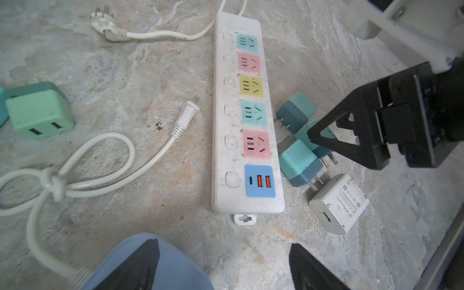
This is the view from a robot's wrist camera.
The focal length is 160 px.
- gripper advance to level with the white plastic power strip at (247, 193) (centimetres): 7.3
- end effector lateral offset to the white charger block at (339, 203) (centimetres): right: 13.7
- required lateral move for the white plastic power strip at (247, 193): right
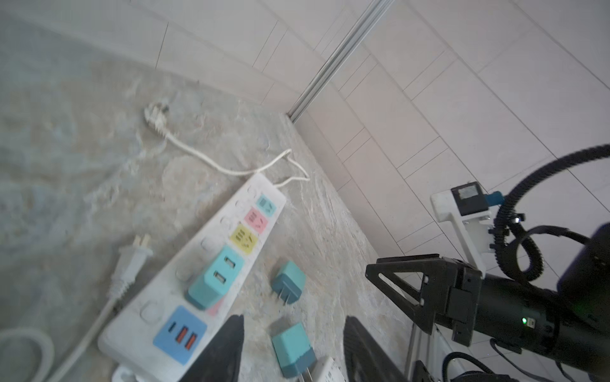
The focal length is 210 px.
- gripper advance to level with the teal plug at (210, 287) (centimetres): 6.9
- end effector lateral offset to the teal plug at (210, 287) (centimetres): left: 7.3
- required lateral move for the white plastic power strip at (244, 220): left
